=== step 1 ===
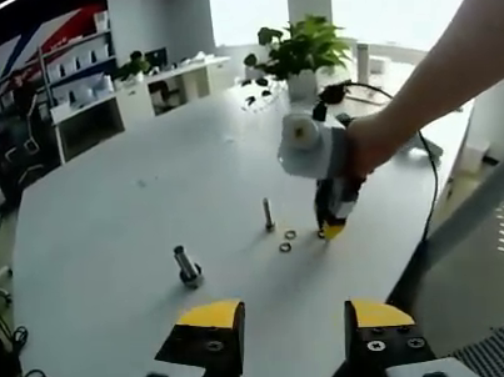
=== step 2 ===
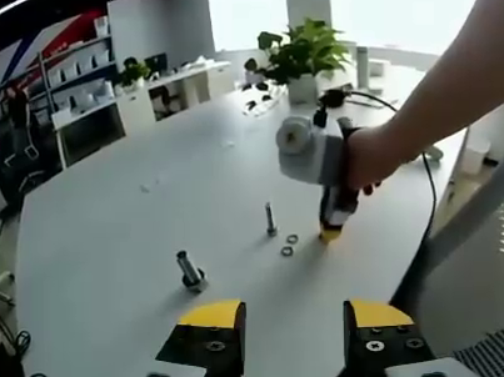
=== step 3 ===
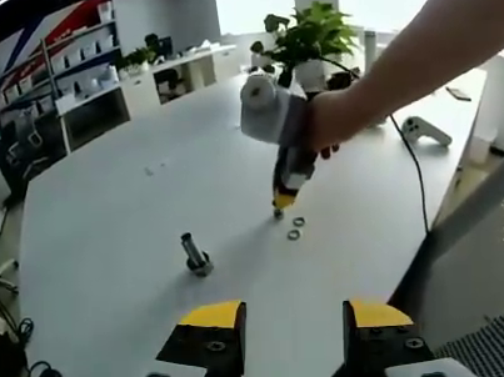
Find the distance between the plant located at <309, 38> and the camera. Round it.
About 84 centimetres.
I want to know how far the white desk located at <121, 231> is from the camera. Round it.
About 47 centimetres.
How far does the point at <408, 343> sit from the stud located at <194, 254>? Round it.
About 30 centimetres.
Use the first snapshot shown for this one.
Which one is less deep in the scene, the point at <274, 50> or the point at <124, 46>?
The point at <274, 50>.
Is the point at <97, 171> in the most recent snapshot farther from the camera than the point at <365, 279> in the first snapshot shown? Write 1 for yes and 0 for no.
1
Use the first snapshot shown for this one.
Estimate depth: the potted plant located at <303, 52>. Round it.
About 88 centimetres.
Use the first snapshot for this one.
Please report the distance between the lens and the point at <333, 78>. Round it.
About 110 centimetres.
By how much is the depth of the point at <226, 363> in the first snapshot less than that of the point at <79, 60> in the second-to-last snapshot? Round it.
403 centimetres.
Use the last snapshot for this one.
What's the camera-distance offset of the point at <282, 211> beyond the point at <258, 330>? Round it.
About 15 centimetres.
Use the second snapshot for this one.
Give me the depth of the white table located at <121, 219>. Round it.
About 54 centimetres.
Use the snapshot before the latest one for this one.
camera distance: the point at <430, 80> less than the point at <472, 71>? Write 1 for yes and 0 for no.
0
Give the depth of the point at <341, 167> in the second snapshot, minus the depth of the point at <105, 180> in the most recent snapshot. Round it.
-37 centimetres.
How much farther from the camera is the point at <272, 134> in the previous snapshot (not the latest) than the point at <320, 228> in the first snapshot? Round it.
40 centimetres.
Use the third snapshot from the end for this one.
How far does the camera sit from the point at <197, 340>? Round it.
About 8 centimetres.
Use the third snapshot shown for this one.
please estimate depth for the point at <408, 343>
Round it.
About 7 centimetres.
